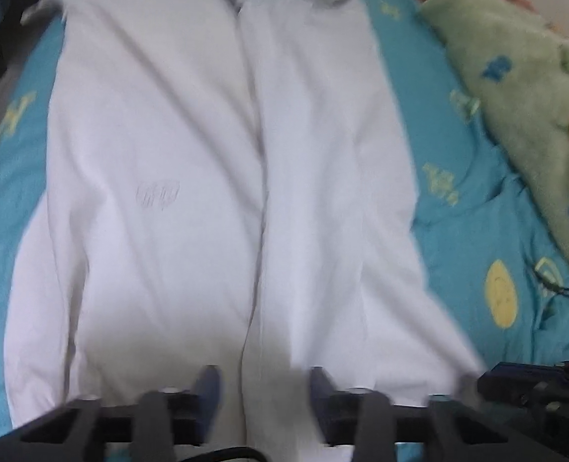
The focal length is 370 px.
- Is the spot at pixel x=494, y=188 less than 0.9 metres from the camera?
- Yes
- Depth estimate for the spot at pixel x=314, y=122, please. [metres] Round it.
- The depth of the spot at pixel x=314, y=122 is 0.30 metres.
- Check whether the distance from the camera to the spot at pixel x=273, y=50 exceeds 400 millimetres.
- No
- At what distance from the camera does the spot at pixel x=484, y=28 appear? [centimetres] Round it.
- From where the picture was taken, the spot at pixel x=484, y=28 is about 47 centimetres away.
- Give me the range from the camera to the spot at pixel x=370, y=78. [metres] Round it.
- The camera sees the spot at pixel x=370, y=78 at a depth of 0.38 metres.
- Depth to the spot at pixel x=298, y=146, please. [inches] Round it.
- The spot at pixel x=298, y=146 has a depth from the camera of 11 inches.
